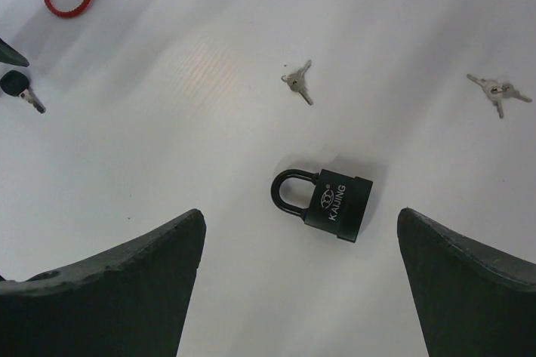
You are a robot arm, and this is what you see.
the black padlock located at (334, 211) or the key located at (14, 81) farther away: the key
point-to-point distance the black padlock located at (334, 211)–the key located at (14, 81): 37.8 cm
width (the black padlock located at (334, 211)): 5.1 cm
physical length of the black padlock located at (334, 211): 8.9 cm
